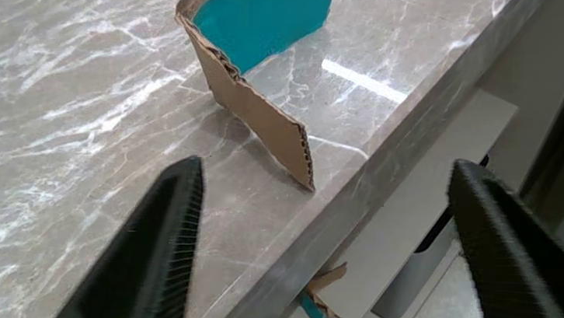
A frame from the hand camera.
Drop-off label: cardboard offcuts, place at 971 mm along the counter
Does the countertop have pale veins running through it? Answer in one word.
Yes
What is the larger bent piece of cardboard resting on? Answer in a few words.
On the grey-brown marbled countertop
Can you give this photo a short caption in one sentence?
A bent piece of cardboard with a teal side stands on a veined stone-look counter between two black gripper fingers.
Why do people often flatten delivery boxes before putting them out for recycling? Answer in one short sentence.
Flattened boxes take up much less room in the bin and are easier to stack and carry.
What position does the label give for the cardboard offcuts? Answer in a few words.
971 mm
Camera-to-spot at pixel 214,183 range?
17.4 cm
